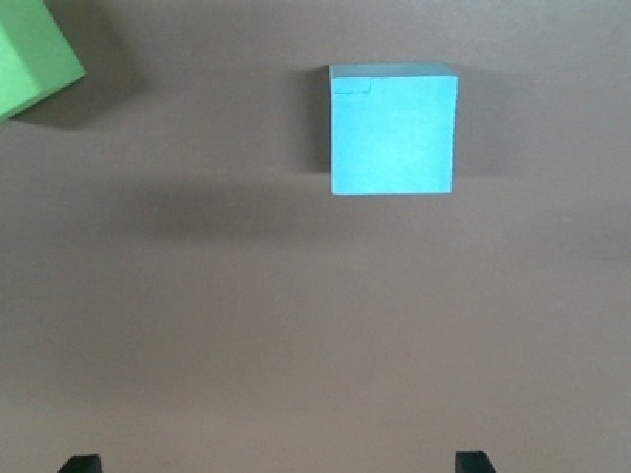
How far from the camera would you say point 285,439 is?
1.471 feet

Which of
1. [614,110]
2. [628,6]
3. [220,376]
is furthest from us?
[220,376]

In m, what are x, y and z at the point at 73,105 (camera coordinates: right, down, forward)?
(-0.145, -0.078, 0.360)

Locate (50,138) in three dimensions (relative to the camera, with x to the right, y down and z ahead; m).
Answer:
(-0.163, -0.060, 0.369)

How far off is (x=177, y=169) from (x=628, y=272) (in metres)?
0.295

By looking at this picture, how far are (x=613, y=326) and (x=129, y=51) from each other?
0.353 m

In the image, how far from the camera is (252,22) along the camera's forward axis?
0.336 m

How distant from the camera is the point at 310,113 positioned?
1.163ft

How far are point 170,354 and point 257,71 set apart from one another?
0.679 ft

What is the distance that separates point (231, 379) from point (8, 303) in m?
0.164

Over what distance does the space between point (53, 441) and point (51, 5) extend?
0.319 metres

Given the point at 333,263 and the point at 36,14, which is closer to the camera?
the point at 36,14

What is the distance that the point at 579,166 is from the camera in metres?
0.357

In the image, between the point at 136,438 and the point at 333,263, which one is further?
the point at 136,438

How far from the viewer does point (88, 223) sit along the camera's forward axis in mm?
389

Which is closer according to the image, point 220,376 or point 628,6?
point 628,6

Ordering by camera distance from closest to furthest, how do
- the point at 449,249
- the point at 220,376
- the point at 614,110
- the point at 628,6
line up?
the point at 628,6 → the point at 614,110 → the point at 449,249 → the point at 220,376

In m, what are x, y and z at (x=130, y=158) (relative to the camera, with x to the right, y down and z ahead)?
(-0.114, -0.048, 0.371)

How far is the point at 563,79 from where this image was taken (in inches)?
13.35

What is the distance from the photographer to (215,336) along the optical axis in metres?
0.417

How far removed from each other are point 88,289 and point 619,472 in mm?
410

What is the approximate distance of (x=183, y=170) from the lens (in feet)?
1.222

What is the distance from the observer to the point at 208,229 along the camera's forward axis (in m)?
0.387
